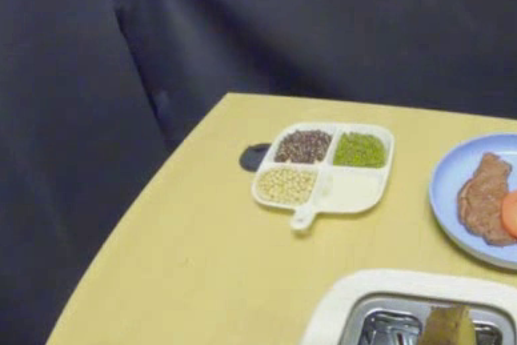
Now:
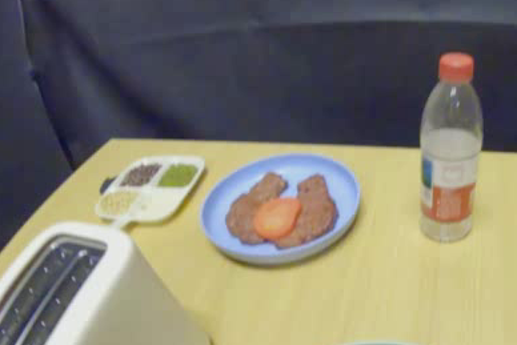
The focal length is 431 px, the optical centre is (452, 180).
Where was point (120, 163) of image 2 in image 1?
[256, 127]
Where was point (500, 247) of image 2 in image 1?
out of view
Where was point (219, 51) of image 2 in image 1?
[387, 0]
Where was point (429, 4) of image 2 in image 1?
out of view
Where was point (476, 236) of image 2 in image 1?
out of view
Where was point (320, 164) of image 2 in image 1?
out of view
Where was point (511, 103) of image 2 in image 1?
out of view
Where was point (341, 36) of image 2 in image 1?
out of view
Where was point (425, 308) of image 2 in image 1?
out of view
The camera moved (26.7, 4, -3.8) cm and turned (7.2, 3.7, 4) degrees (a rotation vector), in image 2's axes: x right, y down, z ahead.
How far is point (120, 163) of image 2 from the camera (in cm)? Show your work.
Same point in image 1: (256, 127)
Lens distortion: too large to triangulate
Depth ≈ 59.6 cm
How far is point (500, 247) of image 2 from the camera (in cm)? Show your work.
Same point in image 1: out of view, so can't triangulate
Depth ≈ 49.0 cm
